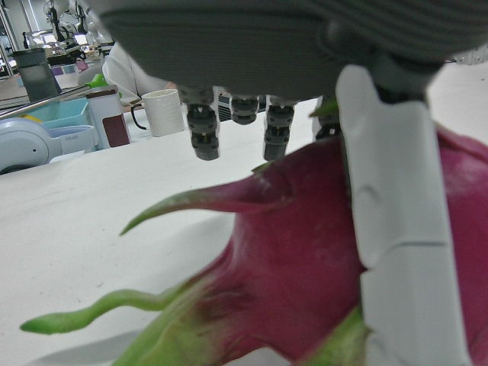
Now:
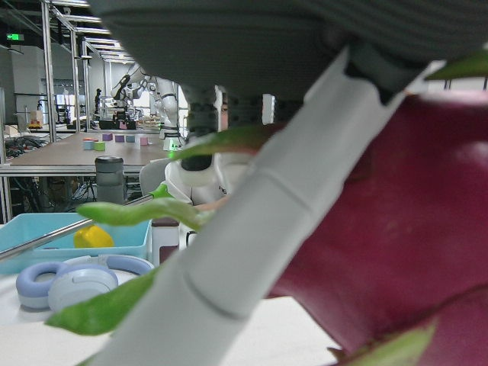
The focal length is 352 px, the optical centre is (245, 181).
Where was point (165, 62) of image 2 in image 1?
on the gripper
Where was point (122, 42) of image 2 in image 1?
on the gripper
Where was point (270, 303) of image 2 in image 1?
hidden
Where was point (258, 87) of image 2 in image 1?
on the gripper
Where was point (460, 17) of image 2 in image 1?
on the gripper
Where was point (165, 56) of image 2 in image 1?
on the gripper
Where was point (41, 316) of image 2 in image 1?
out of view
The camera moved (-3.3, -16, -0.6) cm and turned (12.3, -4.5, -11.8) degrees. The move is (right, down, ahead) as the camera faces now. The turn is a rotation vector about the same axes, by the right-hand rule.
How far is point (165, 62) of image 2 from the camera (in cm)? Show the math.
In image 1: it moves with the camera, so can't triangulate
Depth by eye: about 9.0 cm
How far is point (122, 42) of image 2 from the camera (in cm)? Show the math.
In image 1: it moves with the camera, so can't triangulate
Depth by eye: about 8.5 cm
